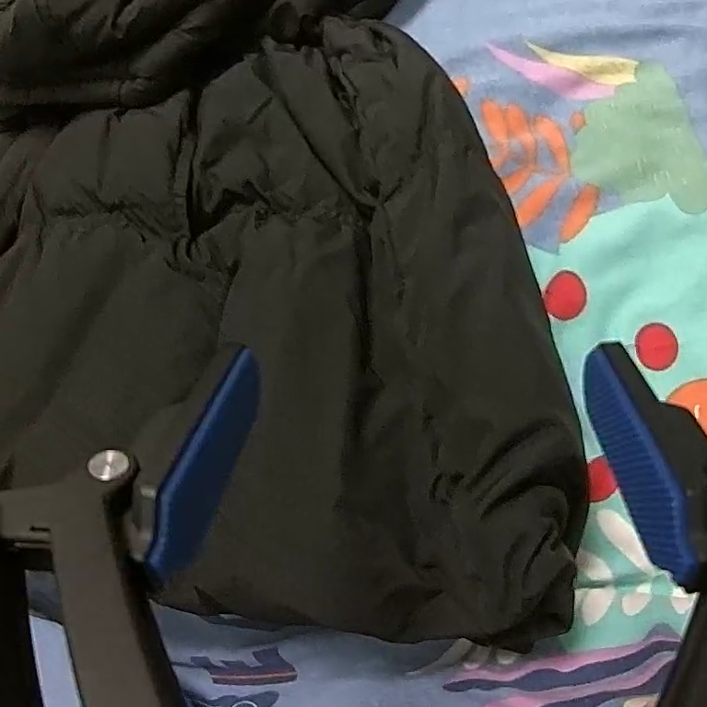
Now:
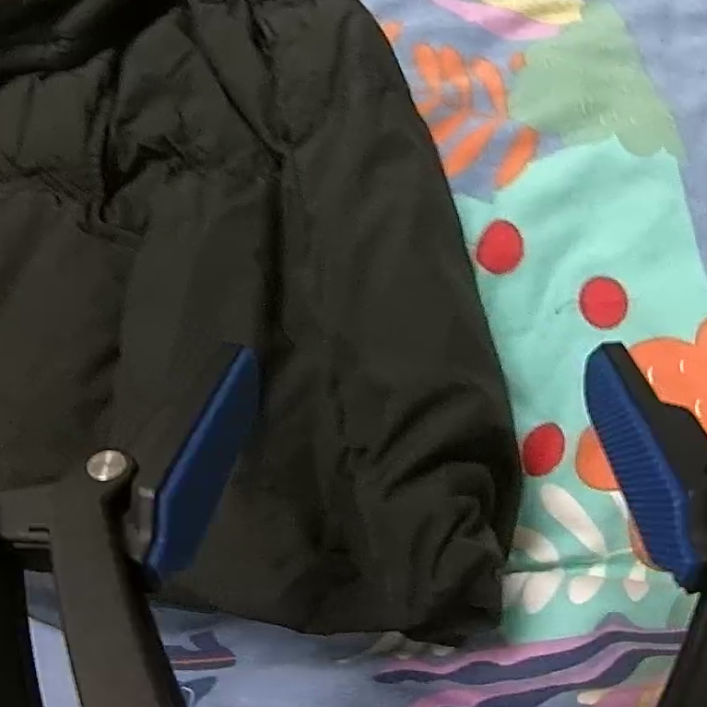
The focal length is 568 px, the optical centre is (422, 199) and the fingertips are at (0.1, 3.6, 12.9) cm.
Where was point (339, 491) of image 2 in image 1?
[432, 514]
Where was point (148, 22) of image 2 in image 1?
[224, 66]
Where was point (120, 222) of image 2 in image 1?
[207, 262]
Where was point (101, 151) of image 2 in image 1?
[187, 192]
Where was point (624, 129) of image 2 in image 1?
[676, 189]
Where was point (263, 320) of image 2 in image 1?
[356, 359]
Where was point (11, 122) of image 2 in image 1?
[89, 156]
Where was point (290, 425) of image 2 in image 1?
[386, 456]
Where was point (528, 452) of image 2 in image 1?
[587, 481]
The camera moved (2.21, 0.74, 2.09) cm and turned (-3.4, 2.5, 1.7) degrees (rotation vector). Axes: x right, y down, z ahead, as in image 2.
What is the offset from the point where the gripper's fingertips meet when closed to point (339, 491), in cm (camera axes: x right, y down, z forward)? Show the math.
Match in image 1: (432, 514)
Lens distortion: too large to triangulate
Depth ≈ 14.3 cm
Right of the camera ≈ -2.3 cm
Down from the camera ≈ 8.2 cm
Offset = (right, down, depth) - fingertips = (-2.3, 8.2, 14.3) - (0.1, 3.6, 12.9) = (-2.4, 4.6, 1.4) cm
Would closing now pinch that exact spot? no
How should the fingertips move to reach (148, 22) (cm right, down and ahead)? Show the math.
Match in image 1: (224, 66)
Lens distortion: too large to triangulate
Depth ≈ 29.3 cm
Right of the camera ≈ -16.0 cm
Down from the camera ≈ -10.4 cm
Offset = (right, down, depth) - fingertips = (-16.0, -10.4, 29.3) - (0.1, 3.6, 12.9) = (-16.1, -14.0, 16.4) cm
Would closing now pinch that exact spot? no
